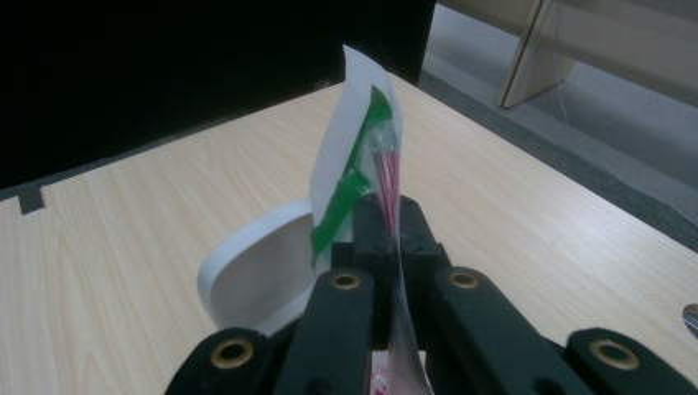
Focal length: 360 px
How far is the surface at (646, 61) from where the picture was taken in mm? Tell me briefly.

From the viewpoint of this photo, the surface at (646, 61) is 1255 mm away.

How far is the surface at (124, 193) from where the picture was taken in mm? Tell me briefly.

From the viewpoint of this photo, the surface at (124, 193) is 409 mm away.

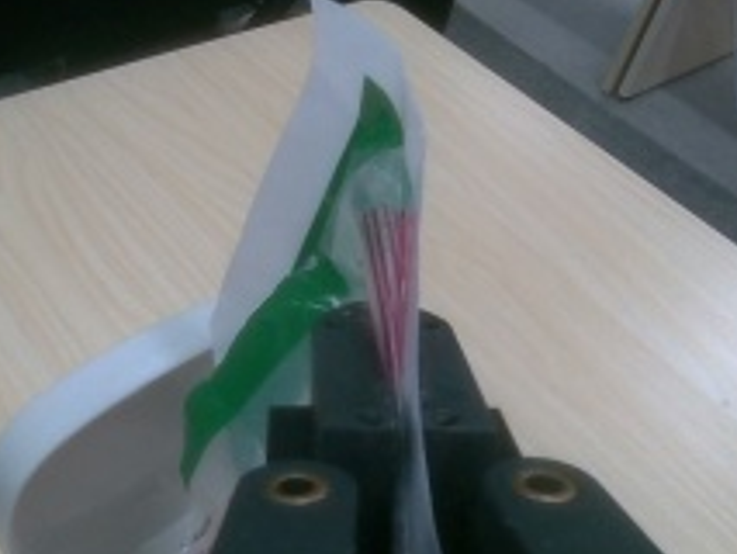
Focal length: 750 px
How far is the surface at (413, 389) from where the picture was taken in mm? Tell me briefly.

From the viewpoint of this photo, the surface at (413, 389) is 89 mm away.

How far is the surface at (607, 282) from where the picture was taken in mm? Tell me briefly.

From the viewpoint of this photo, the surface at (607, 282) is 442 mm away.

